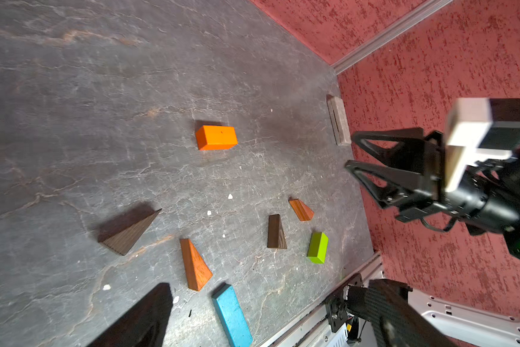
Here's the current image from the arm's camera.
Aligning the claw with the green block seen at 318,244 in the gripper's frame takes 11.4 cm to the right and 25.6 cm down.
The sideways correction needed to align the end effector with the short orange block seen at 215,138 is 8.7 cm to the left.
